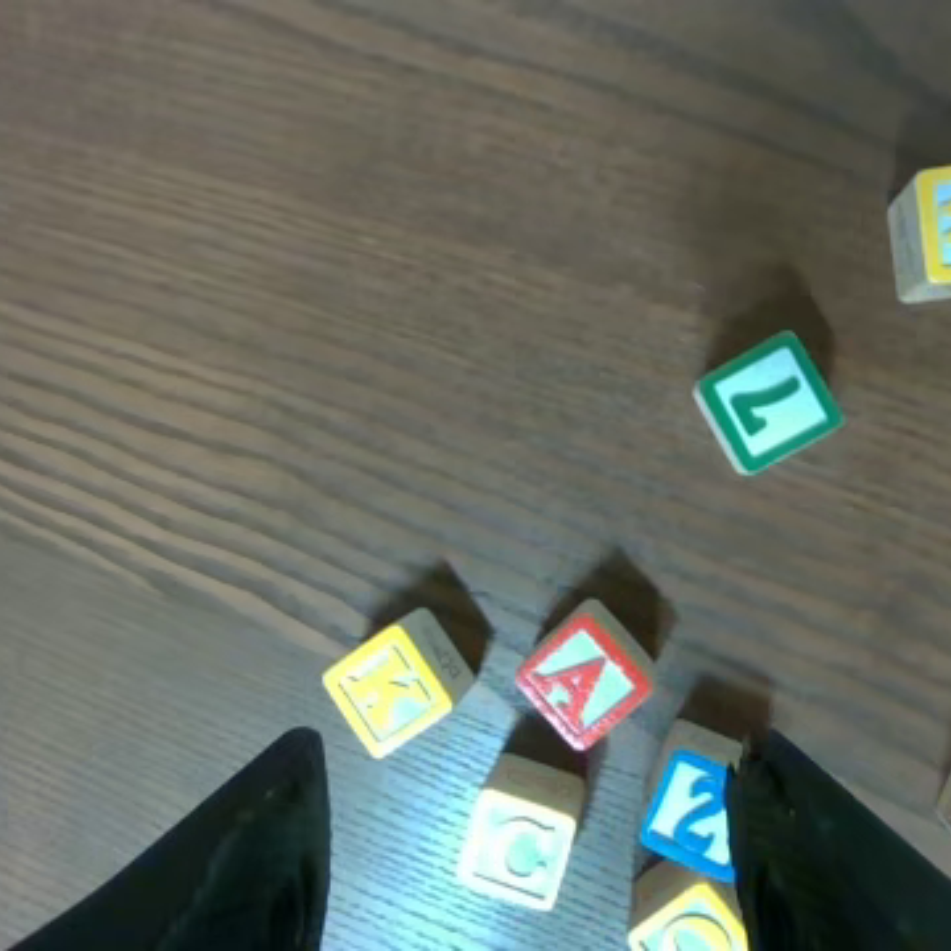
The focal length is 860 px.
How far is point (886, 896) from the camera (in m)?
0.060
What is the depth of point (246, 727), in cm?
29.1
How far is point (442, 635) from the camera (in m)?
0.275
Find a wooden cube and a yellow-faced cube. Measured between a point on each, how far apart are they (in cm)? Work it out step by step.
Wooden cube: at (511, 867), depth ~ 24.6 cm
Yellow-faced cube: at (400, 677), depth ~ 25.0 cm
Gap in the image plane ~ 6.3 cm
Depth gap = 25.0 - 24.6 = 0.4 cm
Distance = sqrt(gap in the image plane**2 + depth gap**2) = sqrt(6.3**2 + 0.4**2) = 6.3 cm
